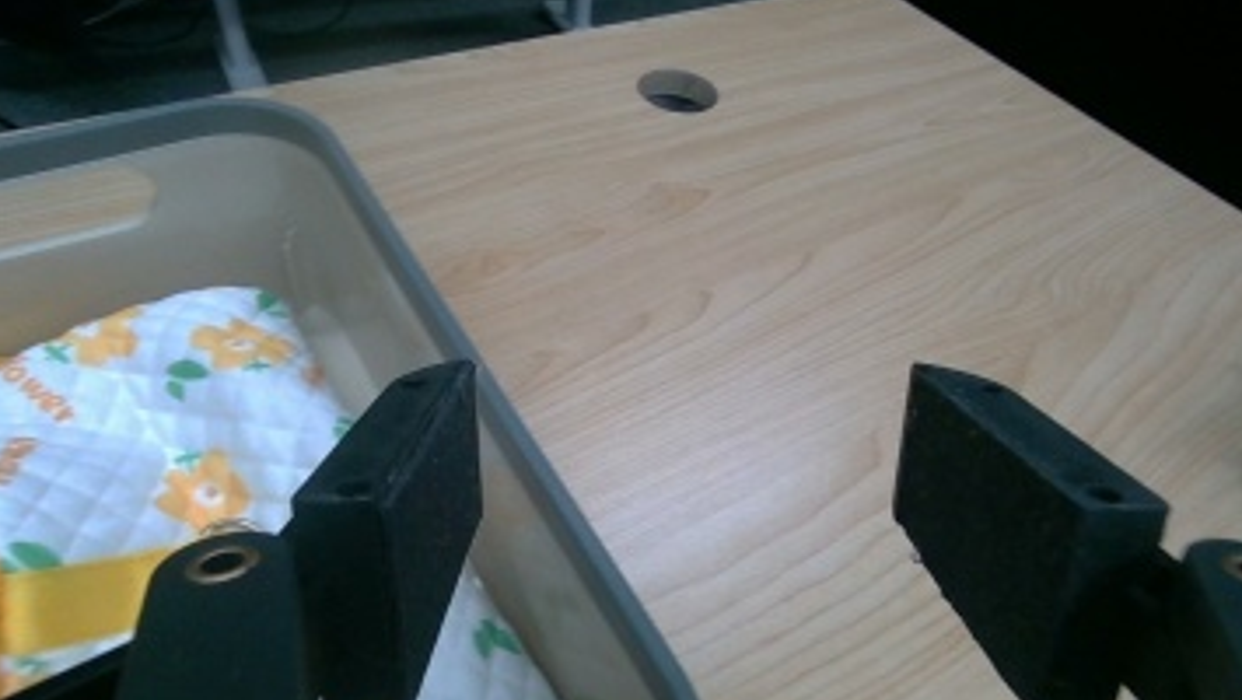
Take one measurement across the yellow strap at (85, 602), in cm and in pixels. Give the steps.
Real span ≈ 1.9 cm
Opposite edges: (80, 565), (91, 638)
Span in the image = √((91 − 80)² + (638 − 565)²) = 74 px
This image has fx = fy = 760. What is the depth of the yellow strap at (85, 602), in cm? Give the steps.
Distance = focal length × real span ÷ span in the image = 760 × 1.9 ÷ 74 = 19.5 cm
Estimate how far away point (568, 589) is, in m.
0.178
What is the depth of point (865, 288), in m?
0.361
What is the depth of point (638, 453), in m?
0.286
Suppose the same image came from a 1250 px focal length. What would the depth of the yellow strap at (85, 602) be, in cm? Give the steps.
Distance = focal length × real span ÷ span in the image = 1250 × 1.9 ÷ 74 = 32.1 cm
